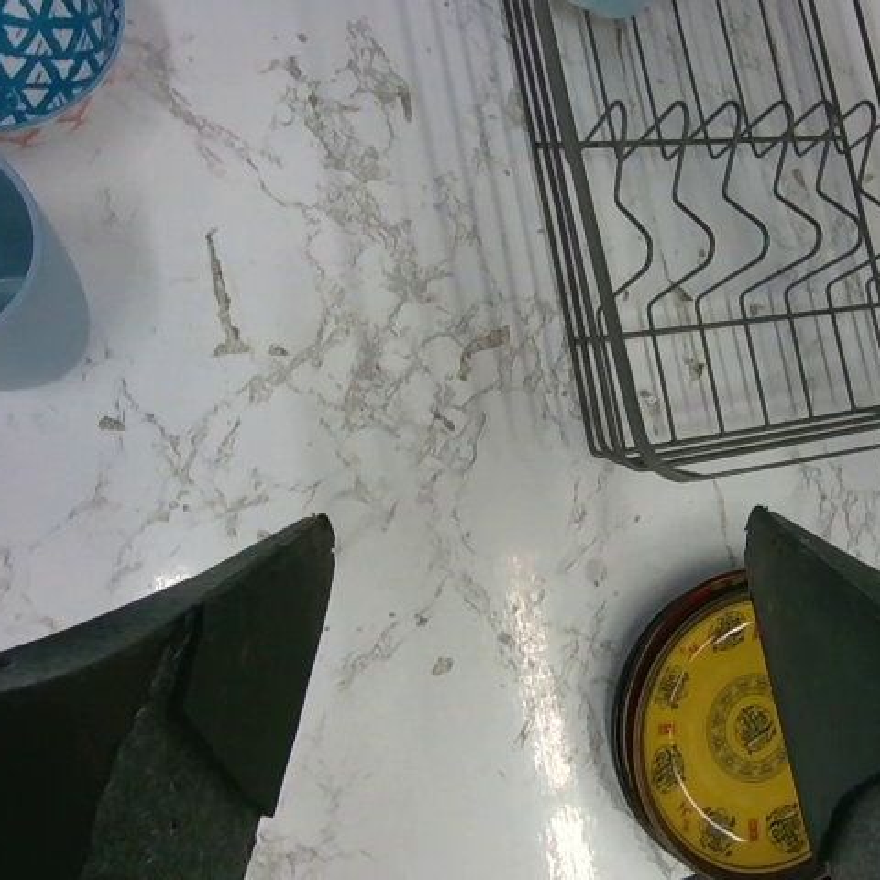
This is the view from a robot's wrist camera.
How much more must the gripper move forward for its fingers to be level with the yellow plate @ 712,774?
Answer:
Around 22mm to go.
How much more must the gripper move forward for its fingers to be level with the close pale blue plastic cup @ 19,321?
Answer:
Around 98mm to go.
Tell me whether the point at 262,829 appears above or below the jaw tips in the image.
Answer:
The point at 262,829 appears below the jaw tips in the image.
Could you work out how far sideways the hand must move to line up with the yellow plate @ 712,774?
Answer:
Close to 88mm to the right.
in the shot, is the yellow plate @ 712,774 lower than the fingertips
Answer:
Yes.
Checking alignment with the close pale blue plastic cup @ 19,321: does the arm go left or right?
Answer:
My answer: left.
